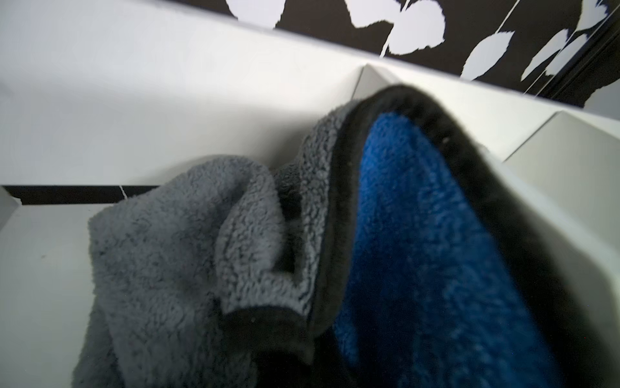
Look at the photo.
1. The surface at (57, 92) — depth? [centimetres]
about 8.4 centimetres
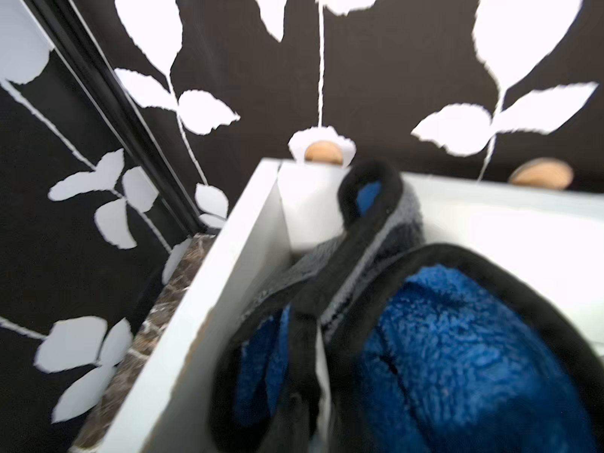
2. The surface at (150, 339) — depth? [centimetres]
about 44.9 centimetres
